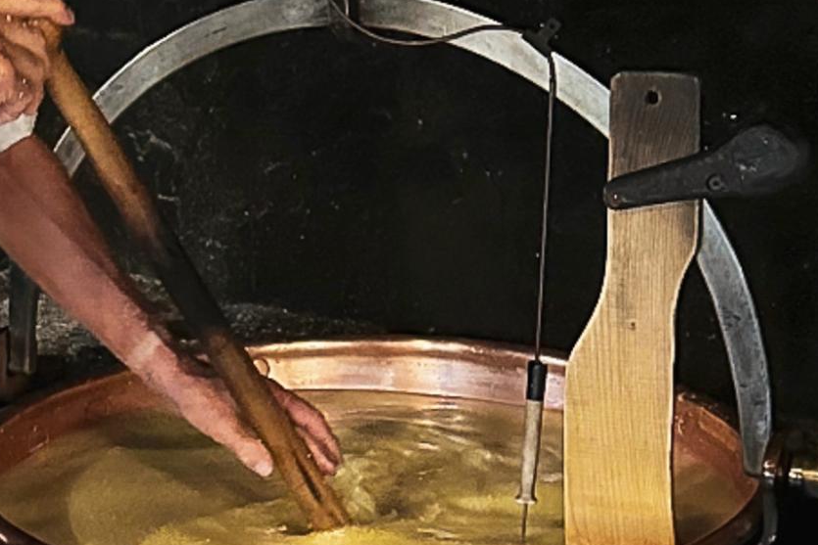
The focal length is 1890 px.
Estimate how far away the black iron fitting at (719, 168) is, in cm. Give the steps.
Opposite edges: (607, 209), (805, 143)
True size ≈ 21.4 cm
Size in pixels = sqrt((805 - 607)^2 + (209 - 143)^2) = 209 px
Depth = focal length * true size / size in pixels = 1890 * 21.4 / 209 = 193.5 cm
